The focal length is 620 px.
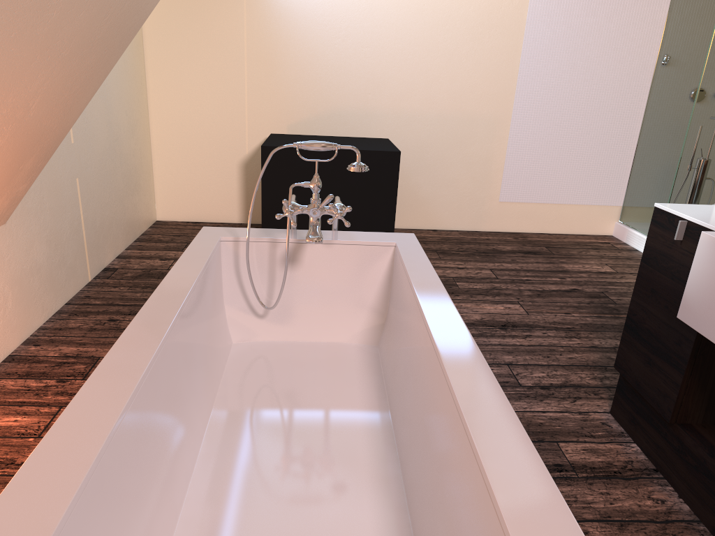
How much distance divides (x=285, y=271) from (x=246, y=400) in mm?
443

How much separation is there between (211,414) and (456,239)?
3523 millimetres

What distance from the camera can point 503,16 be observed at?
469 cm

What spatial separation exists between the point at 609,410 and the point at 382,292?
1.06 metres

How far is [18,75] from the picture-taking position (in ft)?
5.57

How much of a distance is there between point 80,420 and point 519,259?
384 centimetres

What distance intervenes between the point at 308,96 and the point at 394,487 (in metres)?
3.89

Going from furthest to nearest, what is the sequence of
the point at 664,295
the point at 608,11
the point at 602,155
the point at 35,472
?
1. the point at 602,155
2. the point at 608,11
3. the point at 664,295
4. the point at 35,472

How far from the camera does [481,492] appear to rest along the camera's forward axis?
982 mm

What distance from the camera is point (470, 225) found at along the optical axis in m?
5.26

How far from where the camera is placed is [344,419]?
1.78 meters

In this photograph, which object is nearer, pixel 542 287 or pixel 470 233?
pixel 542 287

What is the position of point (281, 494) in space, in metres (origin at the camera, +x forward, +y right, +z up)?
(1.46, -0.18, -0.48)

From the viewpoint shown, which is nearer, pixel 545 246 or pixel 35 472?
pixel 35 472

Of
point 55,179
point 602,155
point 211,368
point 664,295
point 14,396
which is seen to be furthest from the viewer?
point 602,155

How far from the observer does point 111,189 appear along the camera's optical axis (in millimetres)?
3959

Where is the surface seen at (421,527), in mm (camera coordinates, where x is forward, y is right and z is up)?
(1336, 138, -508)

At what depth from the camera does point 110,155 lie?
393 centimetres

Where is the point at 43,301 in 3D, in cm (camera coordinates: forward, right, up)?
(302, -153, -4)

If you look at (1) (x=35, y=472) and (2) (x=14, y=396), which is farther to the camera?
(2) (x=14, y=396)

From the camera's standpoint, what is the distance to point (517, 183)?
5138mm

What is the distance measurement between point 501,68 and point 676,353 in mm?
3433

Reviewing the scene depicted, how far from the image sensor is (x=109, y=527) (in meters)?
1.02
